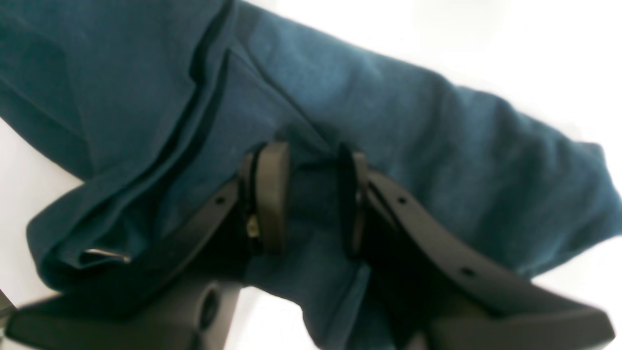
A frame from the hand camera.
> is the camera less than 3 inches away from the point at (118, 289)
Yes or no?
Yes.
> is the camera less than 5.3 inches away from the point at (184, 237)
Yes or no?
Yes.
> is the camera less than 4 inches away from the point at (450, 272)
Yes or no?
Yes.
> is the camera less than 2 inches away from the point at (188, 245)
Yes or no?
No.
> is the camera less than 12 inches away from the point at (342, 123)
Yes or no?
Yes.
